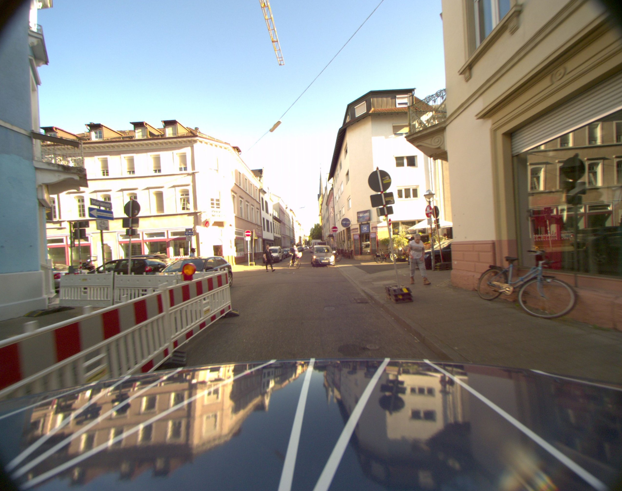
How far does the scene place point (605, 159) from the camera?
629 centimetres

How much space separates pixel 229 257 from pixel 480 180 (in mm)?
20167

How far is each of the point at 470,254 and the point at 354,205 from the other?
53.4 ft

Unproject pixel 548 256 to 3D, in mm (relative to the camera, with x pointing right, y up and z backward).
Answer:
(4725, -220, -4352)

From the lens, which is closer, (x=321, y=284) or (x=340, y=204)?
(x=321, y=284)

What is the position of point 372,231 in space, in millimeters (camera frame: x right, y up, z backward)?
(5554, 1284, -19852)

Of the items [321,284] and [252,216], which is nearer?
[321,284]

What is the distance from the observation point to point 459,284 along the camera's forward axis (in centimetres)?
585

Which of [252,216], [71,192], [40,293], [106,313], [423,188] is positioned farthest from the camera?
[252,216]

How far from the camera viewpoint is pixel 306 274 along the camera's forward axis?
43.7ft

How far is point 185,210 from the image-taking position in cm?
1994

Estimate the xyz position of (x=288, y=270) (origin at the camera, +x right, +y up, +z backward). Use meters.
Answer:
(-1.57, -1.79, -15.52)

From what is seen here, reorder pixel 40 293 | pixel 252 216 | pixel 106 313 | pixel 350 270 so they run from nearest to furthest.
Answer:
pixel 106 313 < pixel 40 293 < pixel 350 270 < pixel 252 216

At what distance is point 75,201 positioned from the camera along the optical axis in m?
20.1

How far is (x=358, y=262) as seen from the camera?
1842 centimetres

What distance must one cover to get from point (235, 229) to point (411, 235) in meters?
17.1

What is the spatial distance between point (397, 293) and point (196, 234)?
18959 millimetres

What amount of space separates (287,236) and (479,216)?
6304cm

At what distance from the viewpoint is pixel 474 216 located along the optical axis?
209 inches

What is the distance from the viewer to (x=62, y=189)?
7.95 metres

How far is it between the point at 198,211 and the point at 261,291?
560 inches

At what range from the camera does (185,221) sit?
64.7ft

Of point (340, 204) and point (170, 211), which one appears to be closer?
point (170, 211)
